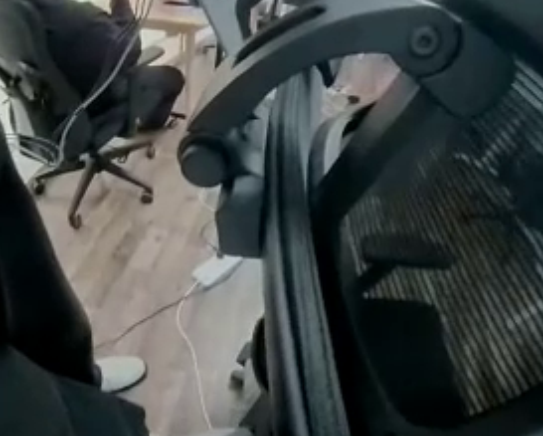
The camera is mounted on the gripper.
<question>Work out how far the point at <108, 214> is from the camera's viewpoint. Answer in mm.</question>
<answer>1394 millimetres</answer>
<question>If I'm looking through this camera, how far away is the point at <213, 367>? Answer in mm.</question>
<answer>987 millimetres</answer>
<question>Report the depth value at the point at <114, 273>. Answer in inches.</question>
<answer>46.9 inches</answer>
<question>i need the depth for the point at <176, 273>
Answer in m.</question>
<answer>1.231 metres</answer>
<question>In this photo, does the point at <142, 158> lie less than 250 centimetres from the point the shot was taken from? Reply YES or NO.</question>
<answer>YES</answer>
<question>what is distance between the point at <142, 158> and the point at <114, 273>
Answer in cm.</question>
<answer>74.5 centimetres</answer>
